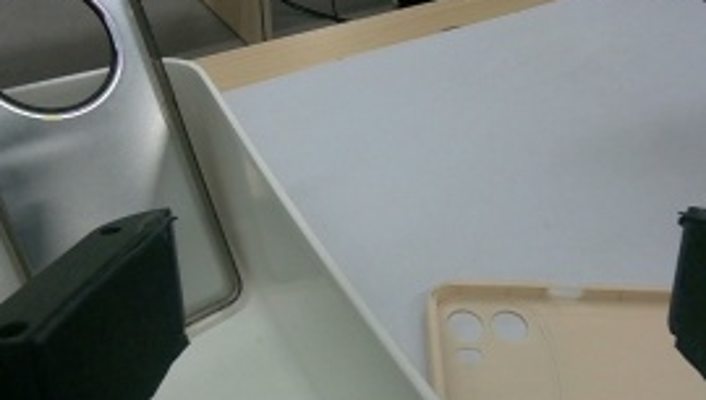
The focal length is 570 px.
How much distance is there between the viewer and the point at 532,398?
23.8cm

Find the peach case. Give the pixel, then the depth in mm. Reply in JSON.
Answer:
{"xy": [587, 377], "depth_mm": 245}

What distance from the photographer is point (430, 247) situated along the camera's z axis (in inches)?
12.02

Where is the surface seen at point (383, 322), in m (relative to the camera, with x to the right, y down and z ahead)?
(0.015, 0.058, 0.268)

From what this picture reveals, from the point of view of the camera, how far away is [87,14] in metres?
2.126

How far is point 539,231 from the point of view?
1.036ft

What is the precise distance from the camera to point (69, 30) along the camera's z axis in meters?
2.023

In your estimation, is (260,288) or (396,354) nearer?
(396,354)

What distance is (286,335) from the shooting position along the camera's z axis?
0.242 meters

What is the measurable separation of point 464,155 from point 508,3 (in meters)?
0.319

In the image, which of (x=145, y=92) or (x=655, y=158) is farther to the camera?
(x=655, y=158)

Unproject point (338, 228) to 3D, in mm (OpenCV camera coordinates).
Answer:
(-7, 16, 315)

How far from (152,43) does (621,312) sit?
0.251 metres

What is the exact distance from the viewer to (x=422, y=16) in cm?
57.8

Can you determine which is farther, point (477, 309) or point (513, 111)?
point (513, 111)

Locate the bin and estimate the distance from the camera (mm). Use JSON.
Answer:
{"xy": [351, 377], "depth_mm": 179}

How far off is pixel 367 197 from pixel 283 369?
0.124m

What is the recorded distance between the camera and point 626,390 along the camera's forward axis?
24.0 centimetres

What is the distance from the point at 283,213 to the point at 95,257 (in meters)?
0.109

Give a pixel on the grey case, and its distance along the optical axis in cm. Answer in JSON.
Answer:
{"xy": [77, 129], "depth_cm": 23.7}
